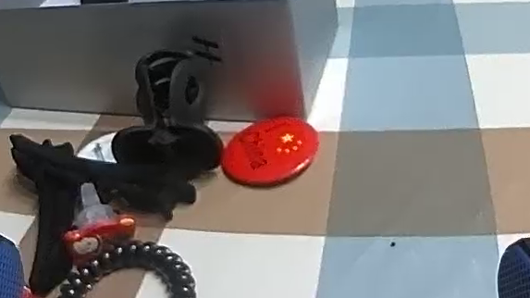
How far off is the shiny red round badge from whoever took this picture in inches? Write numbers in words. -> Ten inches.
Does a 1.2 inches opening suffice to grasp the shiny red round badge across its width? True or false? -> False.
